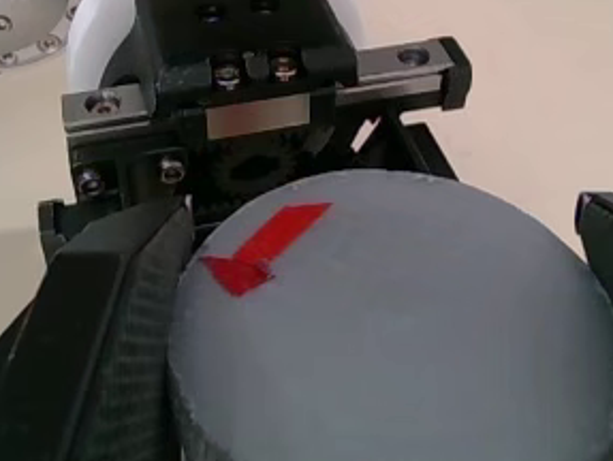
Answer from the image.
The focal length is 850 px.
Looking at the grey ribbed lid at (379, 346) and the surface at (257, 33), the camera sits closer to the grey ribbed lid at (379, 346).
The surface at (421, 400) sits eight centimetres from the camera.
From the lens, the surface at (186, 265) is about ten centimetres away.
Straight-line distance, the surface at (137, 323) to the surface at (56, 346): one centimetre.
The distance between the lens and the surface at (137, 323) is eight centimetres.
